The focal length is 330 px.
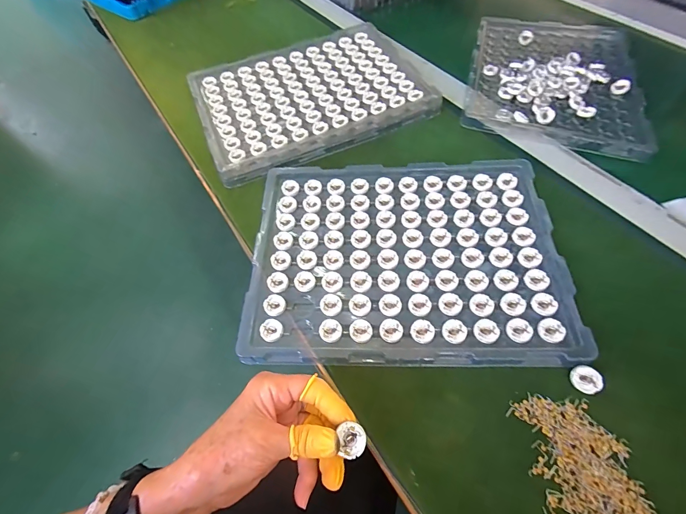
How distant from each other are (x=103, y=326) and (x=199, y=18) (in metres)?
1.07

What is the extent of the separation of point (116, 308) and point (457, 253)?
130.9 cm

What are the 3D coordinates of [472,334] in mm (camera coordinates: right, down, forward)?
(131, 78, 329)

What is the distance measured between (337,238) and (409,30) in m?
0.69

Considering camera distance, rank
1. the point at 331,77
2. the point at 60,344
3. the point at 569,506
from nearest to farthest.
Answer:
the point at 569,506 < the point at 331,77 < the point at 60,344

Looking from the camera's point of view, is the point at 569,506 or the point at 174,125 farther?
the point at 174,125

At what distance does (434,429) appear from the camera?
0.29 metres

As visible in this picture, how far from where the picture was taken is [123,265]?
1259mm

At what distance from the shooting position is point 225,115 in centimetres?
50.5

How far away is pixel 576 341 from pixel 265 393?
29.0 cm

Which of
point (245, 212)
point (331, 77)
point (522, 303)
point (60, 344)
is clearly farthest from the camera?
point (60, 344)

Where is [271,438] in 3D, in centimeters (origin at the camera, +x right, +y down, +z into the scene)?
(-4.9, 12.6, 22.6)

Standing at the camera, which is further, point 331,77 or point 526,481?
point 331,77

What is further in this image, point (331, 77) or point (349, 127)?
point (331, 77)

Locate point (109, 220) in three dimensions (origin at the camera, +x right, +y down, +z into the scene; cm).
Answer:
(-90.7, -14.3, 127.1)

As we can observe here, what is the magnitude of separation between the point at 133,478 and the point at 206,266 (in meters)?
1.22

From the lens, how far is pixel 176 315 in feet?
4.29

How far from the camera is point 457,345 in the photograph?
0.33 m

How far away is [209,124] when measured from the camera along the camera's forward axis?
48.7cm

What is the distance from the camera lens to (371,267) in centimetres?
37.3

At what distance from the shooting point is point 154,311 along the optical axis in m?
1.28

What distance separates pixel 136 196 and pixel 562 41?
146.2 centimetres

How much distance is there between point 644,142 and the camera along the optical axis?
45.9cm
